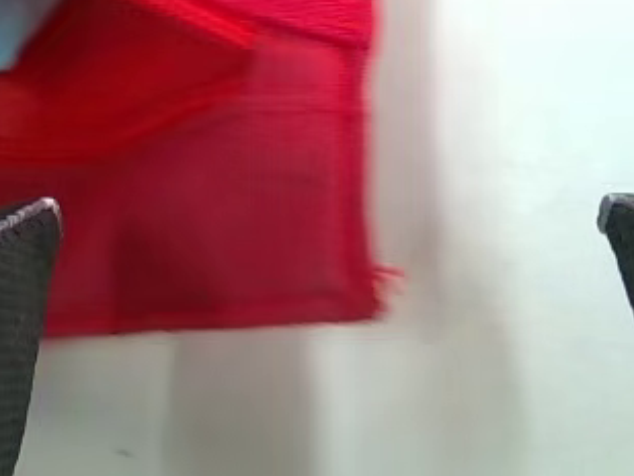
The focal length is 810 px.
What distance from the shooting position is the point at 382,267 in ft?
0.46

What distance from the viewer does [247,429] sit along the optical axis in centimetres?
12.7

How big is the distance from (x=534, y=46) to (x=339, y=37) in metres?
0.06

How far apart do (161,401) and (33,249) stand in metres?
0.05

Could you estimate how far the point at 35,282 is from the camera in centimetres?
9.2

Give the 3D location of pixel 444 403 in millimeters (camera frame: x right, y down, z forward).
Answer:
(19, 25, 127)

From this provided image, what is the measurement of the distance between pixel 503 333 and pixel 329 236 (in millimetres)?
36

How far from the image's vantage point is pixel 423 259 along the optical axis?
0.454 ft

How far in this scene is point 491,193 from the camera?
0.14 m

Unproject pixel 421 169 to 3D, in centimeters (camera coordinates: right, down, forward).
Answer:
(1.8, -1.3, 14.6)

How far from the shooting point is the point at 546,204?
0.462 ft

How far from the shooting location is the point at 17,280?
0.08 metres

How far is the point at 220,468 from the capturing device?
12.5 centimetres

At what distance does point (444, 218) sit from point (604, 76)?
0.138 feet

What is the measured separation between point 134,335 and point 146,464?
2.2cm

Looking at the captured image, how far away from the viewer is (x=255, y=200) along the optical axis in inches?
4.59

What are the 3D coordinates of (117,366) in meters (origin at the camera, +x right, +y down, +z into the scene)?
(-0.034, 0.021, 0.133)

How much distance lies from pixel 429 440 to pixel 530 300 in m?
0.03
